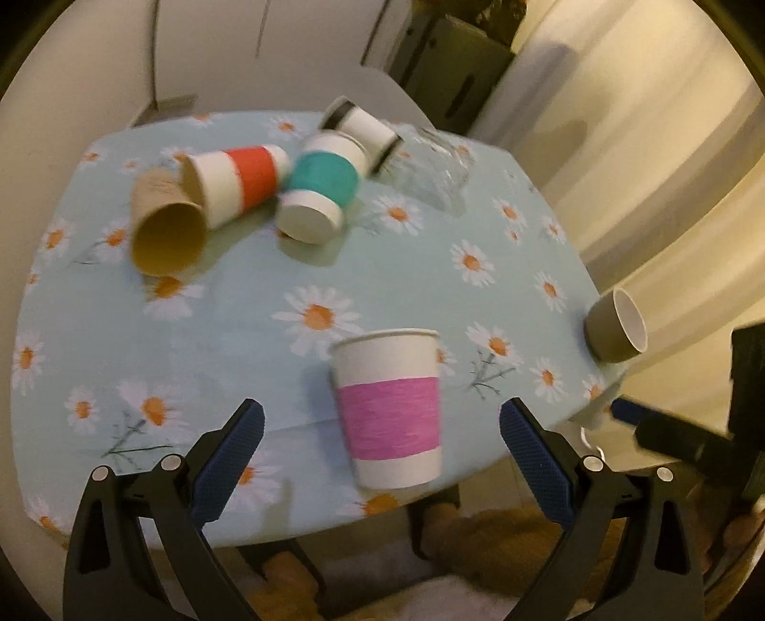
If the image is turned a quarter turn clockwise, does the teal-banded cup at (330, 169) end up lower or higher than the brown cup at (615, 326)?
=> Higher.
On a mirror-reversed display of this view, which side of the brown cup at (615, 326) would the paper cup at (386, 371) show up on, right or left?
=> Right.
After exchanging the positions of the brown cup at (615, 326) and the paper cup at (386, 371), would the camera see the paper cup at (386, 371) as the more distant of the two?
=> Yes.
